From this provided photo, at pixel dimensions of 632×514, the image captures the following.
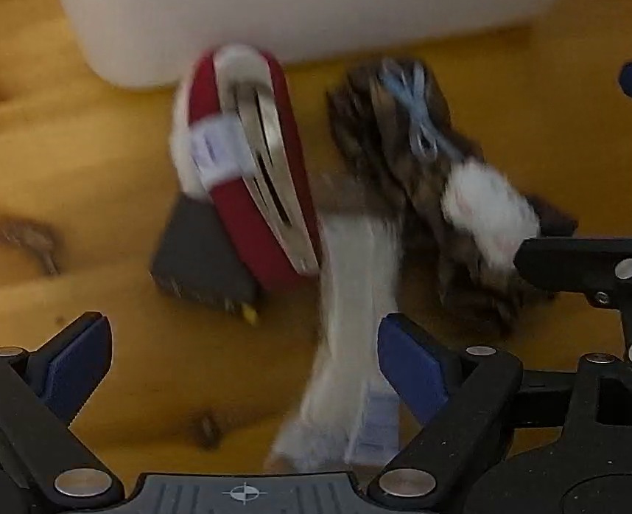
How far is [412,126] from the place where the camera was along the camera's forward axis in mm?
182

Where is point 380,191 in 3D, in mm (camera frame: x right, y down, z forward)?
(28, -28, 195)

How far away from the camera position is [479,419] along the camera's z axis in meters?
0.076

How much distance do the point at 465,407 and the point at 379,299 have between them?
4.30 inches

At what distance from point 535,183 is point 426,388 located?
15.9 cm

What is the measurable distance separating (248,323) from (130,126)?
0.324ft

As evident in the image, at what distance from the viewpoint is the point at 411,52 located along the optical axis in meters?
0.220

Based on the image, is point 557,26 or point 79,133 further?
point 557,26

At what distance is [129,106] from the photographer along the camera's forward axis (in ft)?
0.597

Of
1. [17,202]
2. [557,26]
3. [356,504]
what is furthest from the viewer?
[557,26]

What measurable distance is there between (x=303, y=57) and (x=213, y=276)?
0.359 ft

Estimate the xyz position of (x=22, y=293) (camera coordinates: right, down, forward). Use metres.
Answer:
(-0.120, 0.018, 0.161)

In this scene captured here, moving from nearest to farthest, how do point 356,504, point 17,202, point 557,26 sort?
1. point 356,504
2. point 17,202
3. point 557,26

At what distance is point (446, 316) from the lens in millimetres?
199

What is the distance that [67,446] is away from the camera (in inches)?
2.43

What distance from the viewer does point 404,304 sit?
0.199 metres

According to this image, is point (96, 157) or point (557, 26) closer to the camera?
point (96, 157)

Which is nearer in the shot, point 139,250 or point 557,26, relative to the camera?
point 139,250

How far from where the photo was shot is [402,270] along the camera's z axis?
0.197 metres

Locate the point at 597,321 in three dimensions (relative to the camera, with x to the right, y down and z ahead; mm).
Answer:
(148, 37, 206)

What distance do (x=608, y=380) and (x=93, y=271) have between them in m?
0.178

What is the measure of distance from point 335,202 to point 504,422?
0.418 feet

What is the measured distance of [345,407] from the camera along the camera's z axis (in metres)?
0.178
